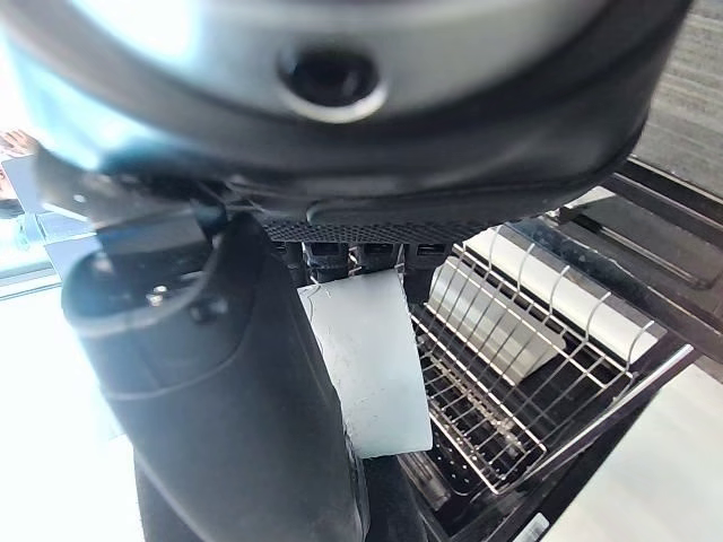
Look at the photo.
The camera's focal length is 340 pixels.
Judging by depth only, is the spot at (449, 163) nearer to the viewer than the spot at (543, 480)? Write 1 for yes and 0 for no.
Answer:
1
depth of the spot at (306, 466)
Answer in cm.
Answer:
6.4 centimeters
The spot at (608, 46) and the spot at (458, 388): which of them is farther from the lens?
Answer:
the spot at (458, 388)
